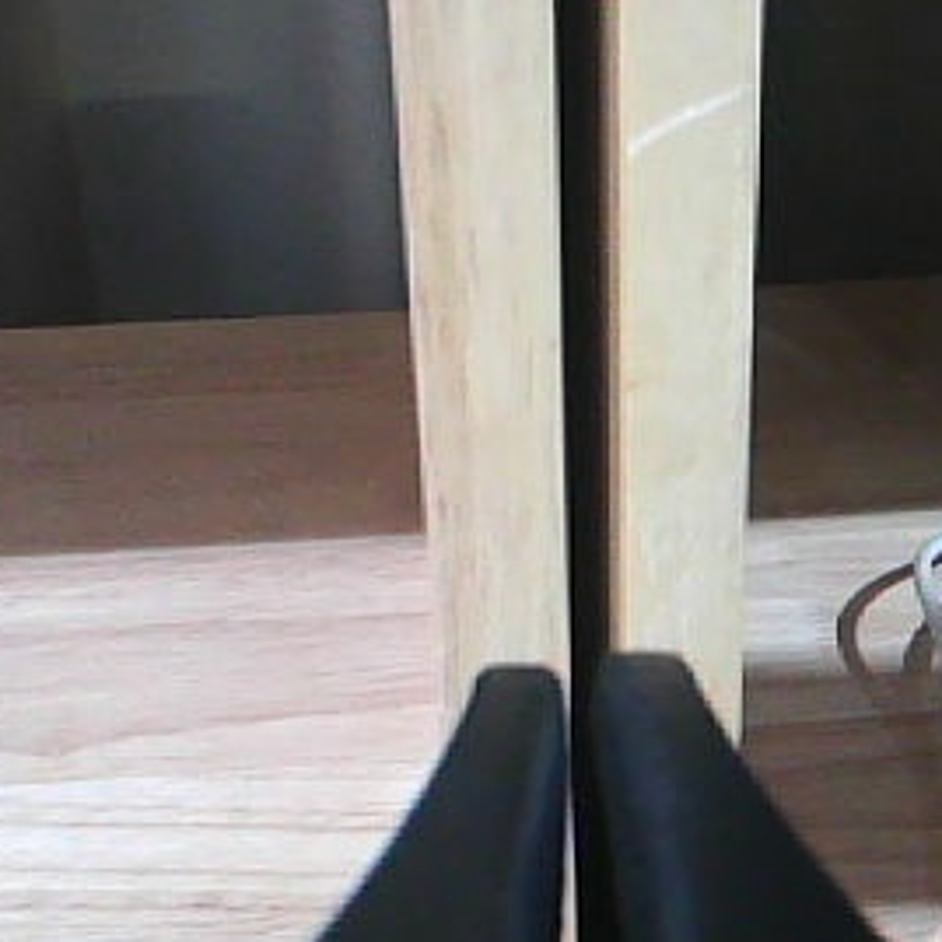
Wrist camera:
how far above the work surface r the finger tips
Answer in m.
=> The drop is 0.156 m.
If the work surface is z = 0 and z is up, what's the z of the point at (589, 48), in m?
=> It's 0.180 m up.
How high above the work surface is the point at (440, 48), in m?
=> Its height is 0.179 m.
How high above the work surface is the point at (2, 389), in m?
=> It's 0.000 m up.
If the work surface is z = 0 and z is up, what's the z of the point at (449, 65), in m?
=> Its height is 0.177 m.
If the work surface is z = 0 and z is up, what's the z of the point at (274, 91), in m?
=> It's 0.035 m up.
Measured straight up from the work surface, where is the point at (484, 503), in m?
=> Its height is 0.122 m.
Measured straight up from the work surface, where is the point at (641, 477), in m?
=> It's 0.123 m up.
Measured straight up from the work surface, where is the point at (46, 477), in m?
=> Its height is 0.000 m.
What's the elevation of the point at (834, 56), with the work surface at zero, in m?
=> Its height is 0.045 m.
